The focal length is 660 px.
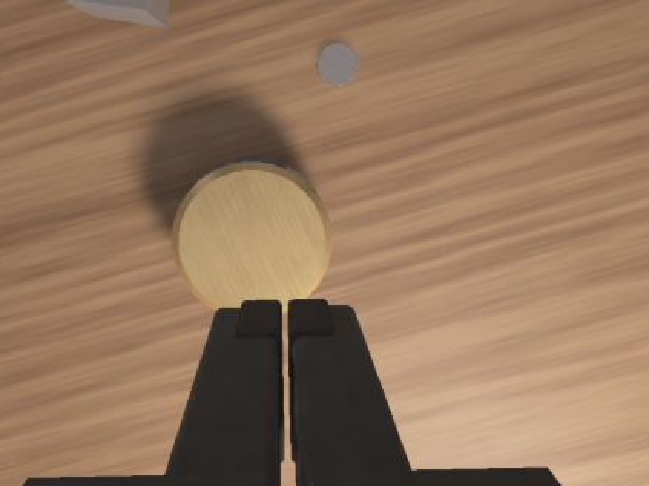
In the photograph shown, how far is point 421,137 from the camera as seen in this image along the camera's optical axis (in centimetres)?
37.8

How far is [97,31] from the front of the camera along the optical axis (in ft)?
1.147

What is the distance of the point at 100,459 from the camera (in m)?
0.400

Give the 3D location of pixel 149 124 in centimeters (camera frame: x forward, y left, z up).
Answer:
(36.2, 9.7, 6.6)

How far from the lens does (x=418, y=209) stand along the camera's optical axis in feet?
1.267

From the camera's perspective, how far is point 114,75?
355mm

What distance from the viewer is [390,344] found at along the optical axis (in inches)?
15.80

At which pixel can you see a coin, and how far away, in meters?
(338, 63), 0.363 meters

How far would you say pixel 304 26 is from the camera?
359 mm

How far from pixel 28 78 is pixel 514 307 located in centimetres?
30.7

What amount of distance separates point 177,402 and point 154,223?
4.32 inches

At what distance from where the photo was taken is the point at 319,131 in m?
0.372

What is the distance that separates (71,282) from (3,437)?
10.6cm

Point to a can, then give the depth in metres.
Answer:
(250, 235), 0.345 metres

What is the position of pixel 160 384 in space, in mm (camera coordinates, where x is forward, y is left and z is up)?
(394, 98, -84)
